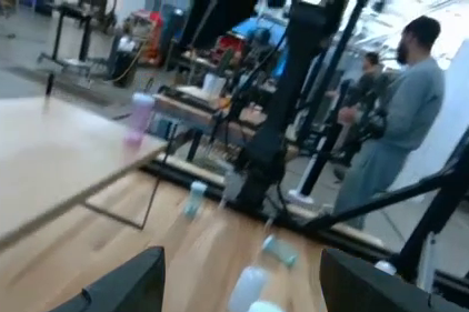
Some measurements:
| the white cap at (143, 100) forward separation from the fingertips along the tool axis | 14.2 inches |
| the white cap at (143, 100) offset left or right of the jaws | Left: 4.0 inches |
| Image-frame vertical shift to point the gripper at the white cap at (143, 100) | Up |
